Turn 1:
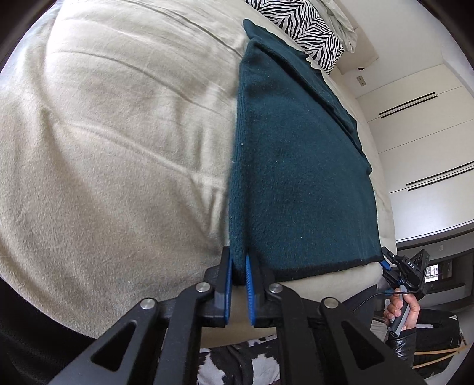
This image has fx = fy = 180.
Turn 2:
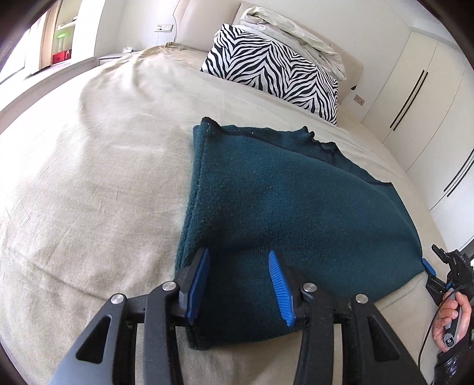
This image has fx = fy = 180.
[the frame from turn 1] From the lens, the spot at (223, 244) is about 11.0 cm away.
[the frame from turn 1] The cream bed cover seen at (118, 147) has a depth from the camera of 7.9 cm.
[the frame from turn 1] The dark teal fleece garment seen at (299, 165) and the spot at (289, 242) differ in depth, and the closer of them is the spot at (289, 242).
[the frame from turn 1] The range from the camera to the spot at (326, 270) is 17.3 cm.
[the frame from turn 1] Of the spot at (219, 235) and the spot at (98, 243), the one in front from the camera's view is the spot at (98, 243).
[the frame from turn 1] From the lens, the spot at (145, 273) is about 7.8 cm away.
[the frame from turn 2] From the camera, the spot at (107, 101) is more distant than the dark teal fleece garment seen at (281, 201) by 4.0 cm.
